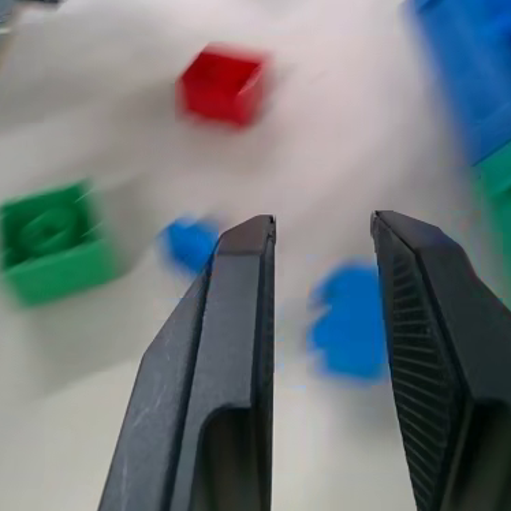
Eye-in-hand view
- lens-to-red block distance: 9 inches.
